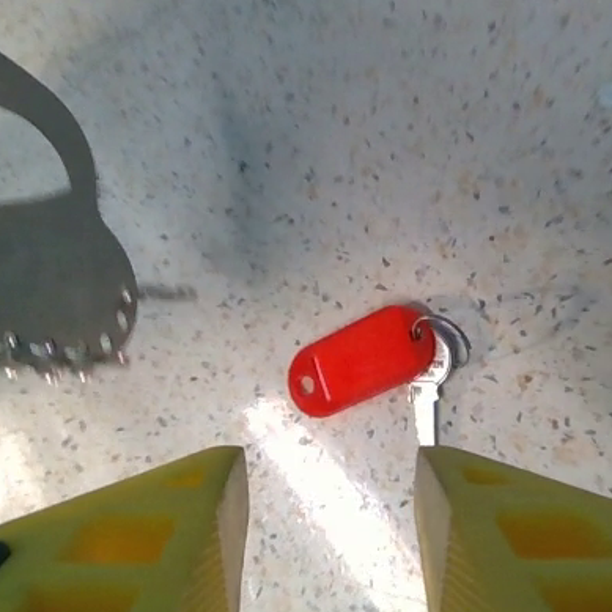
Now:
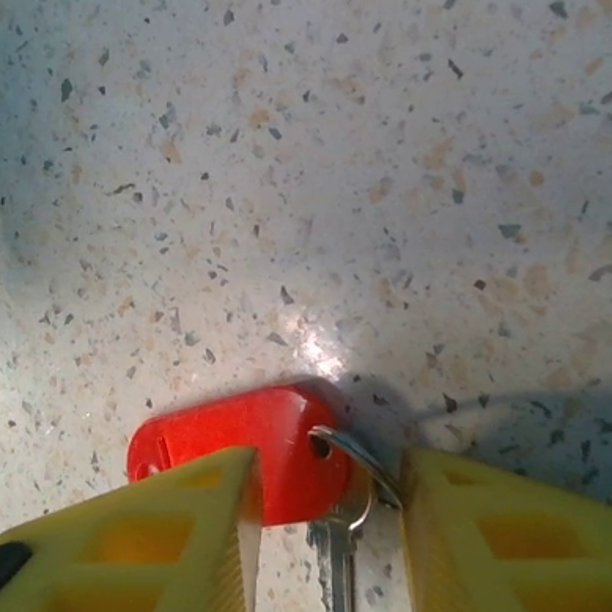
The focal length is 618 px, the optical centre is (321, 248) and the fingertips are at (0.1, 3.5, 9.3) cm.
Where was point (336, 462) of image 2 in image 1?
[423, 342]
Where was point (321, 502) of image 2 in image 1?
[417, 369]
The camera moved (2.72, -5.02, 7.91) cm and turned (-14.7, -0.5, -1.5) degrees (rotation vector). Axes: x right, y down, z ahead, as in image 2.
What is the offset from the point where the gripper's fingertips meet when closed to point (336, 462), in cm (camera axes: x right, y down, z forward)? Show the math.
Same point in image 1: (423, 342)
Lens distortion: small
Without the rotation = (423, 342) rotated by (14.7, 0.5, 1.5) degrees = (428, 185)
Disparity in y = 185 - 462 = -277 px
Pixels from centre = 185 - 248 = -63 px
Depth = (focal length * move down - pixels from centre * move ahead) / disparity = (618 * (-5.02) - (-63) * 7.91) / (-277) = (-3102.36 - (-498.33)) / (-277) = -2604.03 / (-277) = 9.4 cm
Right of the camera = (x - centre x) * depth / focal length = (336 - 321) * 9.4 / 618 = 0.2 cm
Down from the camera = (y - centre y) * depth / focal length = (462 - 248) * 9.4 / 618 = 3.3 cm
Offset = (right, down, depth) - fingertips = (0.2, 3.3, 9.4) - (0.1, 3.5, 9.3) = (0.1, -0.2, 0.1) cm
Is that point where the fingertips would close? yes
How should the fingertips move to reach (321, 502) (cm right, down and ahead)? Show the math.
Same point in image 1: (417, 369)
Lens distortion: small
Without the rotation = (417, 369) rotated by (14.7, 0.5, 1.5) degrees = (420, 211)
Disparity in y = 211 - 502 = -291 px
Pixels from centre = 211 - 248 = -37 px
Depth = (focal length * move down - pixels from centre * move ahead) / disparity = (618 * (-5.02) - (-37) * 7.91) / (-291) = (-3102.36 - (-292.67)) / (-291) = -2809.69 / (-291) = 9.7 cm
Right of the camera = (x - centre x) * depth / focal length = (321 - 321) * 9.7 / 618 = 0.0 cm
Down from the camera = (y - centre y) * depth / focal length = (502 - 248) * 9.7 / 618 = 4.0 cm
Offset = (right, down, depth) - fingertips = (0.0, 4.0, 9.7) - (0.1, 3.5, 9.3) = (-0.1, 0.5, 0.4) cm
Is that point where the fingertips would close? yes
